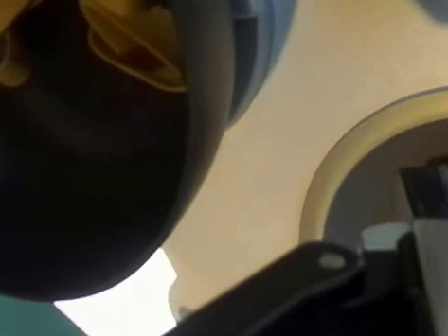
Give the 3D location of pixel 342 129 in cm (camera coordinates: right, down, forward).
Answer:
(4.5, -1.4, 26.3)

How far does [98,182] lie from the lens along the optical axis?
0.880ft

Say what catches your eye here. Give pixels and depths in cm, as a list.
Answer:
- loaded black bowl (29, 161): 28.0 cm

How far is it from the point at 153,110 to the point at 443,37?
0.108m

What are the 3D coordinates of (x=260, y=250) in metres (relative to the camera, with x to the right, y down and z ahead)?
(0.016, 0.036, 0.307)

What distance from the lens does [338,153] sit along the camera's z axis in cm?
26.8

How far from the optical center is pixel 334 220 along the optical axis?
287 millimetres

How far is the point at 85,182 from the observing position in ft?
0.886

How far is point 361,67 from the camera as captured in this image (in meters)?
0.248

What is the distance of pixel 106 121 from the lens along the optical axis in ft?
0.888

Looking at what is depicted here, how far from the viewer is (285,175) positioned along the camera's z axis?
28.4 cm

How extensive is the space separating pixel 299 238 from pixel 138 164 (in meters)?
0.077

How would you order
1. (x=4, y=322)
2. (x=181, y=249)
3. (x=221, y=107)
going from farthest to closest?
(x=4, y=322)
(x=181, y=249)
(x=221, y=107)

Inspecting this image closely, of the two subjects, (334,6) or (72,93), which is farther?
(72,93)

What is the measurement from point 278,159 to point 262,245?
44 millimetres

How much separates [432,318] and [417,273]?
15 mm

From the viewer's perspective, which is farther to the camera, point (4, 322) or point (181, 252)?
point (4, 322)

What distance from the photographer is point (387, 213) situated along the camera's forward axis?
0.941 ft
